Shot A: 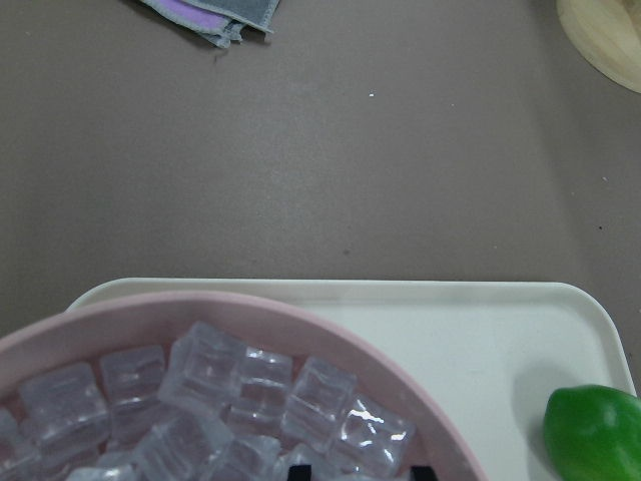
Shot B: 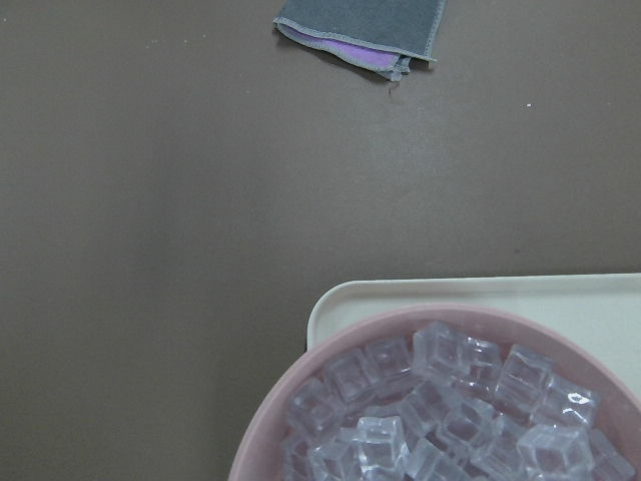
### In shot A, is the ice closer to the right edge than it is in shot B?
No.

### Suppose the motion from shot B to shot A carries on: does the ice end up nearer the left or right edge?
Left.

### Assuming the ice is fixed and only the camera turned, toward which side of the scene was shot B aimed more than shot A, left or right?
Left.

